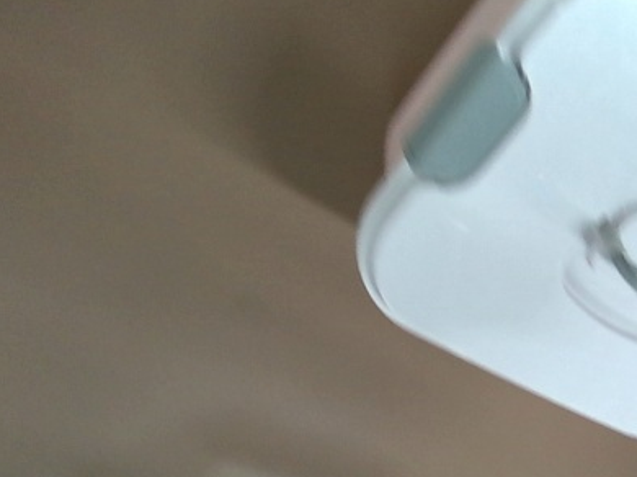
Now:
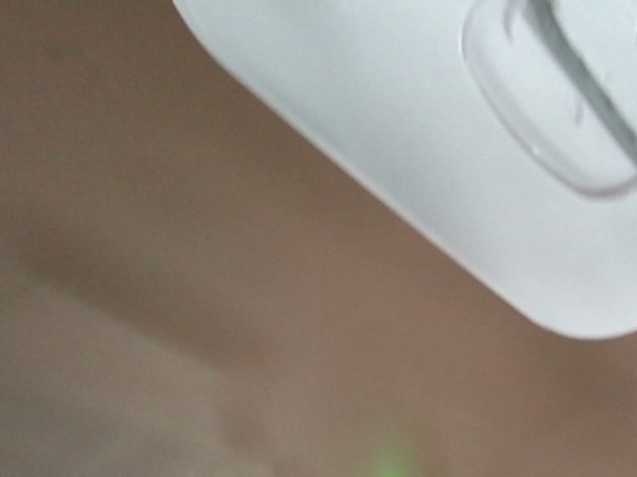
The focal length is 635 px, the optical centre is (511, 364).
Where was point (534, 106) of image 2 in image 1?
[613, 301]
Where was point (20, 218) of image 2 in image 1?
[210, 415]
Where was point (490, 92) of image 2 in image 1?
[582, 300]
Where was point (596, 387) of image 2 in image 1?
out of view
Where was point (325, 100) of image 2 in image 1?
[470, 330]
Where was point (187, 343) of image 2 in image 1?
out of view
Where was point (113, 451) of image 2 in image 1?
out of view
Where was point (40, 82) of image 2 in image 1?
[228, 321]
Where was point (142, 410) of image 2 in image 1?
out of view
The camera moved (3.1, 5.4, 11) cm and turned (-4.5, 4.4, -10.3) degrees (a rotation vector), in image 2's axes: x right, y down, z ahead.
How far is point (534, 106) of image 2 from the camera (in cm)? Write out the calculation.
In image 1: (613, 301)
Lens distortion: small
With the camera's turn undone = (613, 301) rotated by (4.5, -4.4, 10.3) degrees = (579, 266)
Shift in y = 266 - 106 = 160 px
Pixels from centre = 266 - 364 = -98 px
Depth = (focal length × move down - pixels from centre × move ahead) / shift = (635 × 5.4 - (-98) × 11) / 160 = (3429 - (-1078)) / 160 = 4507 / 160 = 28.2 cm
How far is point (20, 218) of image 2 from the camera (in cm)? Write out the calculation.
In image 1: (210, 415)
Lens distortion: too large to triangulate
Depth ≈ 45.3 cm
